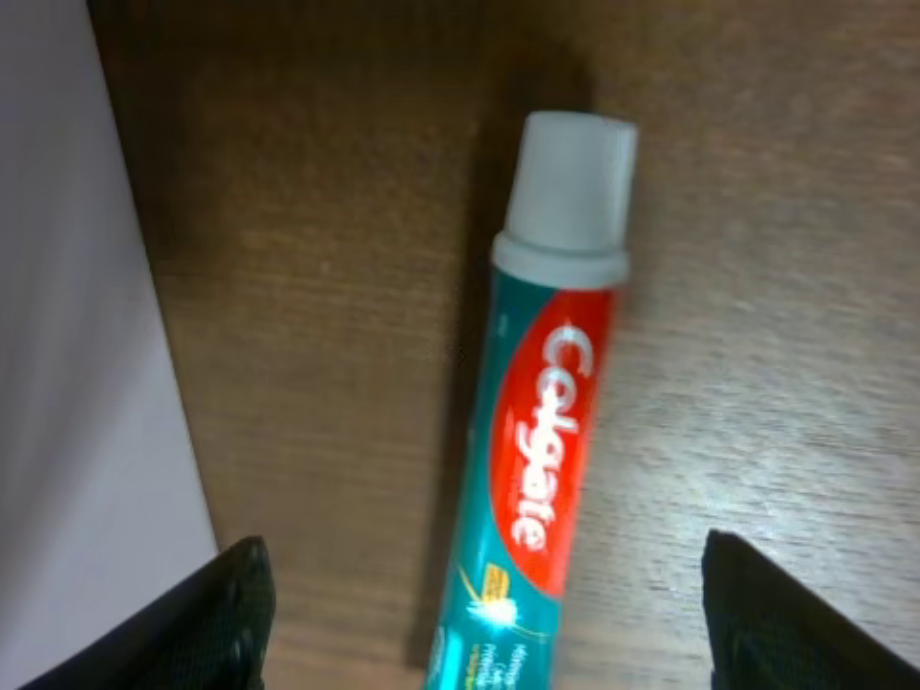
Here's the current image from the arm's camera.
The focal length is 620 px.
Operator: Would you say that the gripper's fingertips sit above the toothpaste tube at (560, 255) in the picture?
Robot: no
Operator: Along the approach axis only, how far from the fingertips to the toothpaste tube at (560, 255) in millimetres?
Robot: 19 millimetres
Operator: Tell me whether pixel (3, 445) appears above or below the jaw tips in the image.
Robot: above
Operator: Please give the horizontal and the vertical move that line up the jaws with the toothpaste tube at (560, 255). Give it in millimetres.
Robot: right: 13 millimetres; up: 44 millimetres
